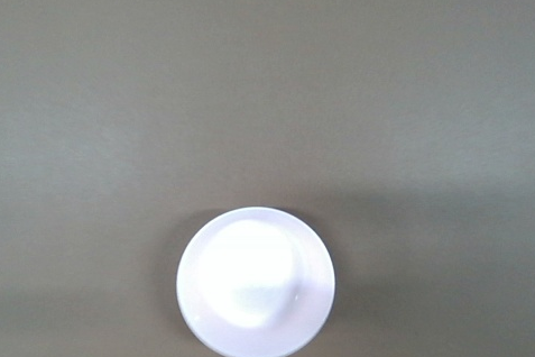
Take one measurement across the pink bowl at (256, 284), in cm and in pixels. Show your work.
True span ≈ 13.0 cm
Opposite edges: (176, 284), (335, 284)
Apparent span = 335 − 176 = 159 px
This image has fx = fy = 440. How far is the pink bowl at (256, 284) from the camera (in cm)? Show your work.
Depth = focal length × true span ÷ apparent span = 440 × 13.0 ÷ 159 = 36.0 cm
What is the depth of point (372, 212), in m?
0.37
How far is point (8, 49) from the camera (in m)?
0.35
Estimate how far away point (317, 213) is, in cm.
37.1
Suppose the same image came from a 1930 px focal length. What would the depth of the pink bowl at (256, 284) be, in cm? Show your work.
Depth = focal length × true span ÷ apparent span = 1930 × 13.0 ÷ 159 = 157.8 cm
